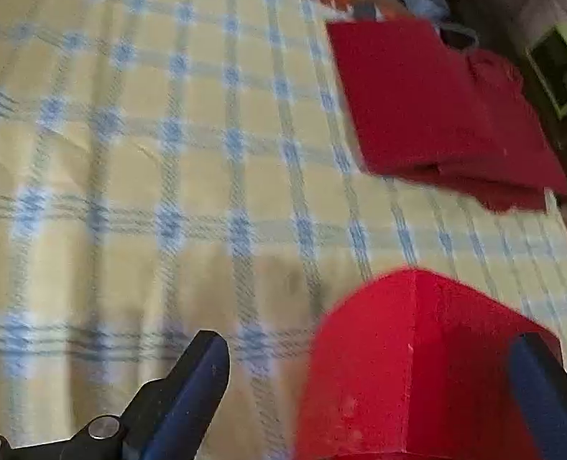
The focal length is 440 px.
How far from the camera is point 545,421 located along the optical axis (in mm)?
77

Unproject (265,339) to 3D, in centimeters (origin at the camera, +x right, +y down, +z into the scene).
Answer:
(-0.7, 3.9, 15.6)

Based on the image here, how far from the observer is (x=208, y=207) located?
6.85 inches

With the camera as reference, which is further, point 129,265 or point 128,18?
point 128,18

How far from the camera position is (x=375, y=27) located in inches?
11.23

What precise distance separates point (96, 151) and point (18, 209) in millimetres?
40

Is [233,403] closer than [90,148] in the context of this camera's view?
Yes

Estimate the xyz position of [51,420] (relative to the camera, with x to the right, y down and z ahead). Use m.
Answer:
(-0.070, 0.054, 0.108)

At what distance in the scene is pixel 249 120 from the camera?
0.208 metres

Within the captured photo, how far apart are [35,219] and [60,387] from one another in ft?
0.188

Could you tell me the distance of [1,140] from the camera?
0.472 feet

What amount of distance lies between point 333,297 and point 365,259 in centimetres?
2.8

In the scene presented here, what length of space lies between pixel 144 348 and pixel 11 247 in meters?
0.057

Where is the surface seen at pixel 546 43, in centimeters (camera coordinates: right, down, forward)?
(38.0, -28.3, 53.2)

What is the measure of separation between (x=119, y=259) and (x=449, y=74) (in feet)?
0.729

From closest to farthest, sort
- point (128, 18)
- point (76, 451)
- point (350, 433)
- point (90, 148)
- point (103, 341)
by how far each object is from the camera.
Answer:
point (76, 451), point (350, 433), point (103, 341), point (90, 148), point (128, 18)

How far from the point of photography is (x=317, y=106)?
0.237 metres

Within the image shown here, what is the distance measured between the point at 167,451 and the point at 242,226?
10.8 centimetres

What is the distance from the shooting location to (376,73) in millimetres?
258

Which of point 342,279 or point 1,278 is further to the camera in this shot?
point 342,279

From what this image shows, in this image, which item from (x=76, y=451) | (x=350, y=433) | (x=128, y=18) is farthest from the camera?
(x=128, y=18)

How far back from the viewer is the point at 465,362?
0.108 metres

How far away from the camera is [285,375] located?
5.95 inches
